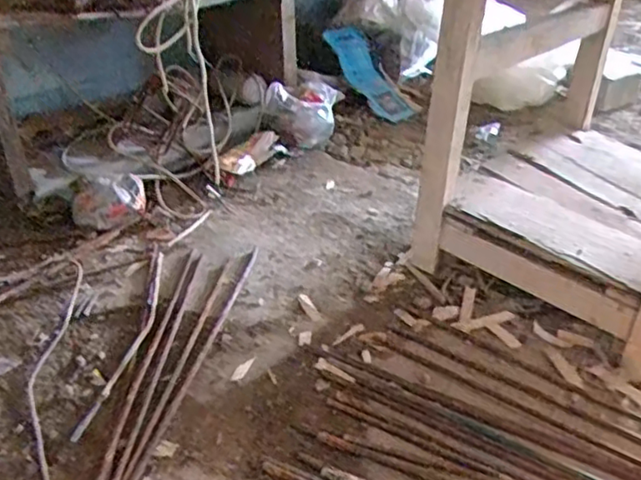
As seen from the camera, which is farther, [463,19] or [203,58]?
[203,58]

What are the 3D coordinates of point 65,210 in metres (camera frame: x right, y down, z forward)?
(-0.554, -0.064, 1.380)

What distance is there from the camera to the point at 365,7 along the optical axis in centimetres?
196.0

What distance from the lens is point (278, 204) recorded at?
1.415 m

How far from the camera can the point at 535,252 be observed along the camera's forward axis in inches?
40.80

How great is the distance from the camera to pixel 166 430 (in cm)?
87.6

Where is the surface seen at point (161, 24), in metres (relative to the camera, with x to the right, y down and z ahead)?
(-0.331, -0.449, 1.323)

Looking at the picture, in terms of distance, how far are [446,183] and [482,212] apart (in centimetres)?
7.8

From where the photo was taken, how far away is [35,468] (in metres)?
0.831

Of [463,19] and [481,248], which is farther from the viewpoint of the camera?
[481,248]

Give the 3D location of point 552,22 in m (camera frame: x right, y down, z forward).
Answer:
(0.420, -0.395, 1.151)

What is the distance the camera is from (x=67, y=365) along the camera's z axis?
0.991 metres

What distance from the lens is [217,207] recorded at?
1380 millimetres

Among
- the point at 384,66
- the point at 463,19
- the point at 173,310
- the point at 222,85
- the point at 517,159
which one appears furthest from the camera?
the point at 384,66

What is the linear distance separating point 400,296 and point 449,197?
19.4 cm

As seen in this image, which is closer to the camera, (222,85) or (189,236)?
(189,236)

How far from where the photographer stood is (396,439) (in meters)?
0.863

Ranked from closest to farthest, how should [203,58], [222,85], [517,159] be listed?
[517,159] → [203,58] → [222,85]

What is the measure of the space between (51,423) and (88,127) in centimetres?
86.4

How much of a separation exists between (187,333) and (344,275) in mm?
318

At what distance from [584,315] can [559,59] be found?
3.785 feet

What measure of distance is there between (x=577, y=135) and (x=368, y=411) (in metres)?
0.844

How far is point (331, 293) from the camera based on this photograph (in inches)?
45.20
